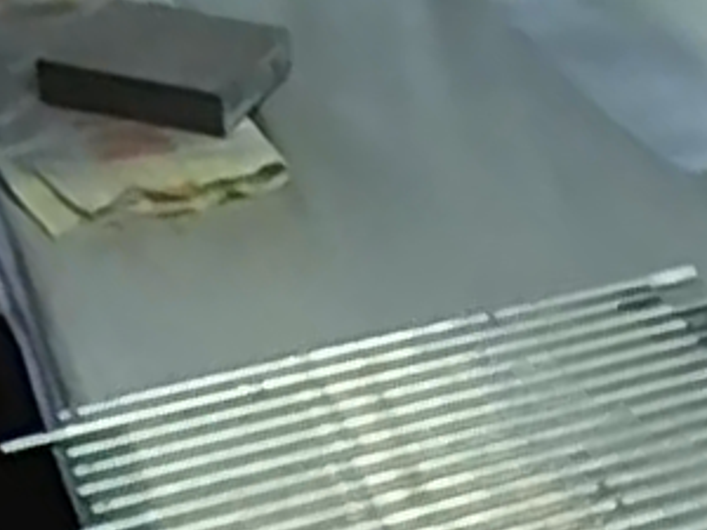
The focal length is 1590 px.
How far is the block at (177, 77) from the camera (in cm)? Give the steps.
Endpoints: (52, 39), (283, 83)
True size ≈ 11.2 cm
Size in the image = √((283 - 52)² + (83 - 39)²) = 235 px
Depth = focal length · true size / size in the image = 1590 · 11.2 / 235 = 75.8 cm
